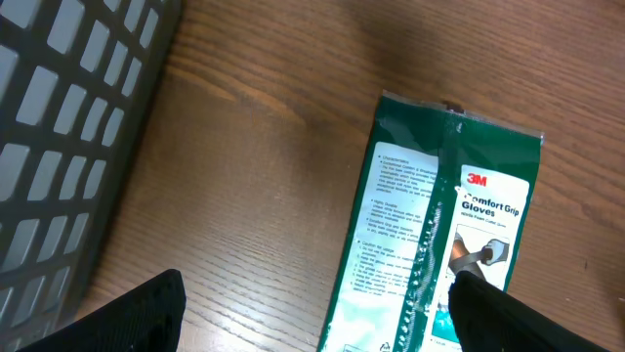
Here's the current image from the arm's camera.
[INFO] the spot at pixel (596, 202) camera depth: 261 millimetres.
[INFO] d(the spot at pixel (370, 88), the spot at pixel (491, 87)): 104 millimetres.
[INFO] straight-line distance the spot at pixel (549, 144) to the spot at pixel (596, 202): 61 millimetres.
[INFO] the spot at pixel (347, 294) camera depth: 242 millimetres.
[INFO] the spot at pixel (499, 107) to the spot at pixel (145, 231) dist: 311 millimetres.
